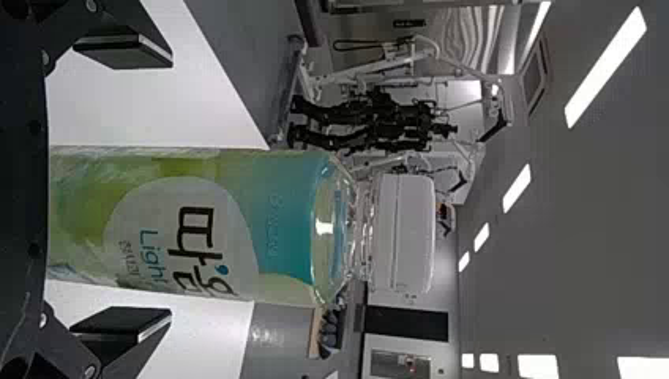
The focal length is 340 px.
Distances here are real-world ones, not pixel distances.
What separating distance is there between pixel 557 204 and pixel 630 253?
143.0cm

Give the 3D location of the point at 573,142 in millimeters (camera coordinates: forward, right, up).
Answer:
(3762, 2651, 504)

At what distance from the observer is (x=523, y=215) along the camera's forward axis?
5.173m

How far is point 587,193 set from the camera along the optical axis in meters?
3.392

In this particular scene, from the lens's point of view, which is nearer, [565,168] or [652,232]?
[652,232]

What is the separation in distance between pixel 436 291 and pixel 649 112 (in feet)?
26.263

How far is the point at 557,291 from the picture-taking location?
12.785 ft

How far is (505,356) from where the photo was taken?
5.551 m

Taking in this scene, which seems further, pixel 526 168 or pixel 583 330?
pixel 526 168

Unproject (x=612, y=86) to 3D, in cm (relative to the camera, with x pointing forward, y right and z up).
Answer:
(311.7, 256.4, 94.3)

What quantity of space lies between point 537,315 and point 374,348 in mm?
6152

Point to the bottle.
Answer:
[205, 226]

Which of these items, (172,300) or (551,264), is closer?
(172,300)

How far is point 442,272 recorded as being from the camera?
9.929m

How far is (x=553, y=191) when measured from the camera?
13.792 ft

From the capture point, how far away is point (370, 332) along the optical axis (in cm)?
981.1

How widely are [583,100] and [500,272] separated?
3562 millimetres

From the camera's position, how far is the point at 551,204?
13.820ft
